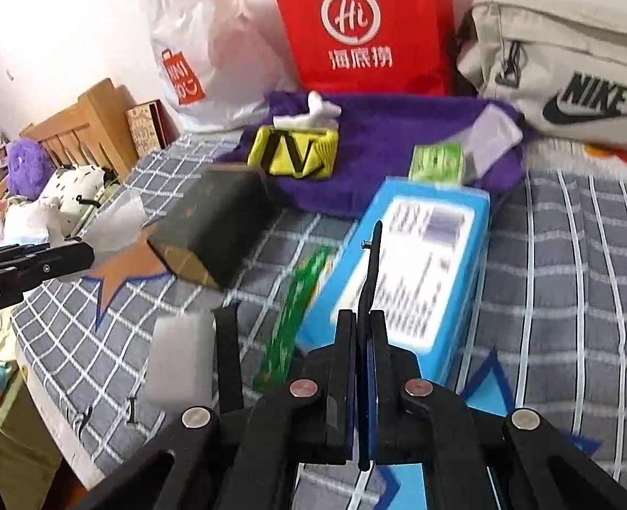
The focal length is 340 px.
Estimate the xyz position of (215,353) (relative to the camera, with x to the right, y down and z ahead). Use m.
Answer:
(-0.086, 0.085, 0.280)

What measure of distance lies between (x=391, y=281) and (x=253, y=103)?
1.369ft

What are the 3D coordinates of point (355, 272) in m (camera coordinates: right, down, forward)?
(0.027, 0.012, 0.223)

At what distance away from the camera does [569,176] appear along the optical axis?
0.288 m

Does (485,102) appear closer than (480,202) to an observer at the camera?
No

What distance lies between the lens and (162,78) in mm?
527

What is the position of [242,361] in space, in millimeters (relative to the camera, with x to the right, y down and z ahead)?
(-59, 86, 267)

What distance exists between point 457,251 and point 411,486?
156 millimetres

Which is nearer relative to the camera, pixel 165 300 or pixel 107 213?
pixel 107 213

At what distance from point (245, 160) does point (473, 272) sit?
315mm

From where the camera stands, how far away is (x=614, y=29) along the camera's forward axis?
0.212m

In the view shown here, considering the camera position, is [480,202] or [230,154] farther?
[230,154]

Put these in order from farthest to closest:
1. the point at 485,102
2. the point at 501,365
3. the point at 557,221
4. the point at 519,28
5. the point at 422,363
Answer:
the point at 485,102
the point at 519,28
the point at 557,221
the point at 501,365
the point at 422,363

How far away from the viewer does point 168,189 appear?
1.601 feet

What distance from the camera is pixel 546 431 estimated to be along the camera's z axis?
0.181 feet

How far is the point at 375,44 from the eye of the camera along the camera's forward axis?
38.9cm

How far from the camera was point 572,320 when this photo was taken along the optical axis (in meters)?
0.193

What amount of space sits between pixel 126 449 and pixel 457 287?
299 mm

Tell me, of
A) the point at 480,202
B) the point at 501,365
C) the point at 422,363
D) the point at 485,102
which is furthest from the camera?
the point at 485,102

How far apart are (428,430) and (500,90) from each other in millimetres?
422

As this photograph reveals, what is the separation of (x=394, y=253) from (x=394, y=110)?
29.4cm

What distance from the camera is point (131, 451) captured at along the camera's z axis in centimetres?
23.1

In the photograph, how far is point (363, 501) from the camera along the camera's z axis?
0.174m
